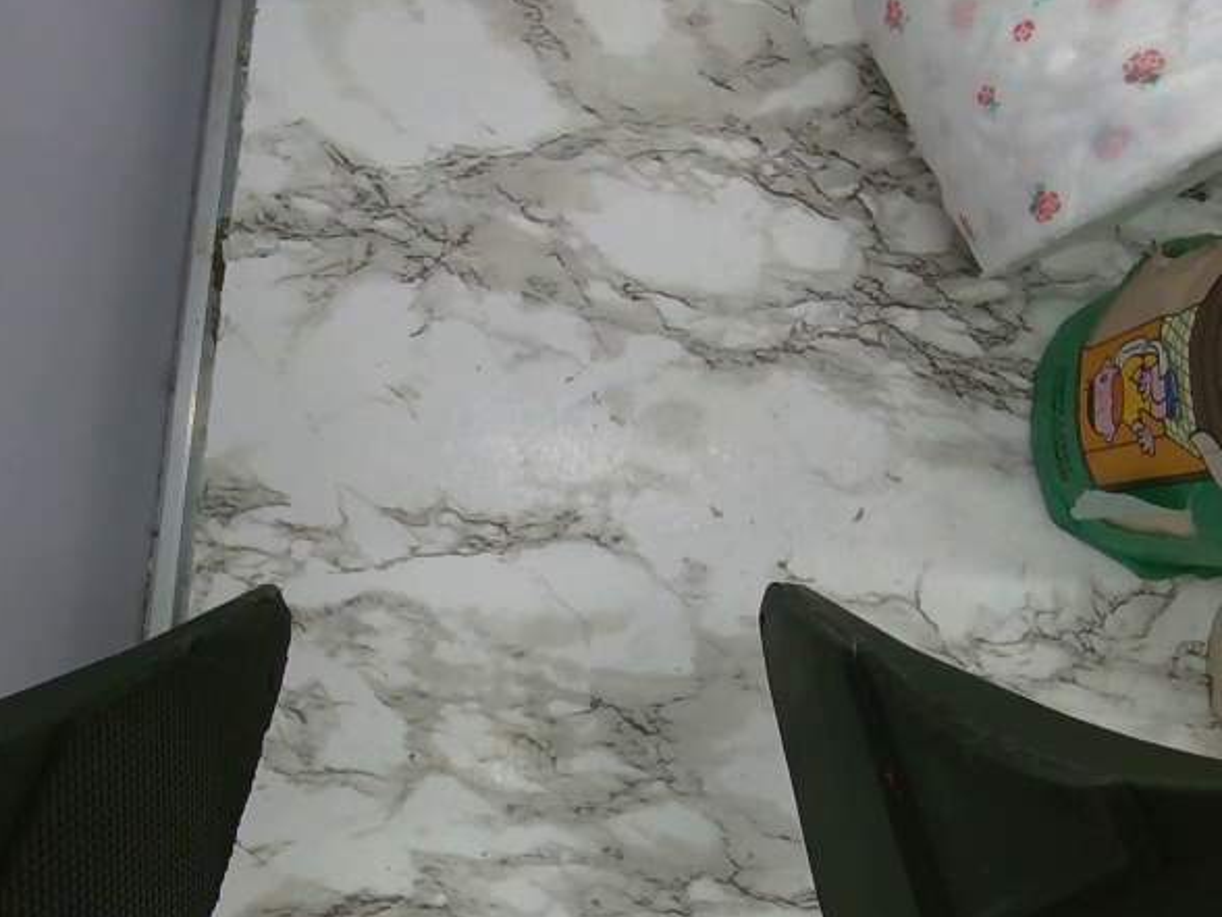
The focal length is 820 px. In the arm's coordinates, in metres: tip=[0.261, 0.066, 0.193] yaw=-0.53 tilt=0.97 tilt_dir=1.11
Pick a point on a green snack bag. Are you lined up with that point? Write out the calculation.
Green snack bag: pixel (1127, 391)
Spot straight below the gripper: (589, 589)
Error right in the image ≈ 0.170 m
Error up in the image ≈ 0.060 m
Image right, in the arm's axes = (cos(yaw), sin(yaw)) = (cos(-0.53), sin(-0.53)) = (0.863, -0.506)
Image up, in the arm's axes = (-sin(yaw), cos(yaw)) = (0.506, 0.863)
Move = error right · image right + error up · image up = 0.170 · (0.863, -0.506) + 0.060 · (0.506, 0.863) = (0.177, -0.034) m
Target = tip + move = (0.261, 0.066) + (0.177, -0.034) = (0.438, 0.032) m
Length of the move = √(0.177² + (-0.034)²) = 0.180 m
Lined up (within 0.02 m)? 0.180 ≥ 0.02, so no
